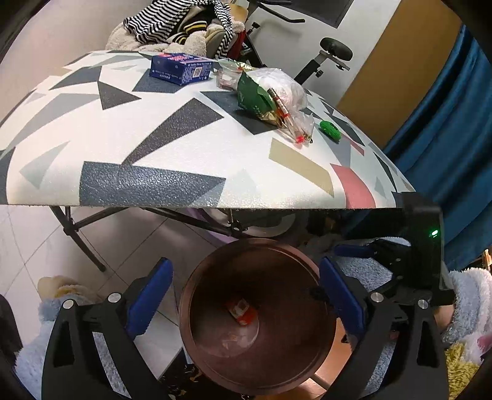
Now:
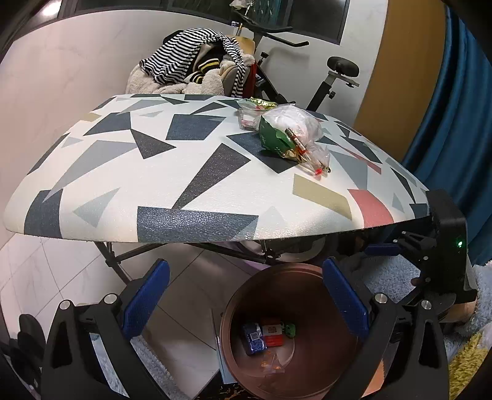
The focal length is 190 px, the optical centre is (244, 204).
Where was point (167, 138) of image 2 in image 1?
[133, 90]
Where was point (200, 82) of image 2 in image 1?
[183, 43]
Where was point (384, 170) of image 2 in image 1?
[367, 153]
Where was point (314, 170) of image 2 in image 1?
[295, 137]
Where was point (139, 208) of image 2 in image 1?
[85, 163]
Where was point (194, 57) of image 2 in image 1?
[181, 18]
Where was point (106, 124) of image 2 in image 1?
[74, 77]
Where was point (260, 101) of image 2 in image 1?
[243, 64]
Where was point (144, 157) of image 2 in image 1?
[103, 108]
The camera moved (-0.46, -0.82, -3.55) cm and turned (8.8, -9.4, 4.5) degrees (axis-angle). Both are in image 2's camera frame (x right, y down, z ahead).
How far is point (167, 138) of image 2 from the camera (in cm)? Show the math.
Match in image 1: (133, 90)
Lens distortion: too large to triangulate
Depth ~ 27.7 cm
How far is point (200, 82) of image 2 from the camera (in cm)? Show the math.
Match in image 1: (183, 43)
Lens distortion: too large to triangulate
Depth ~ 71.4 cm
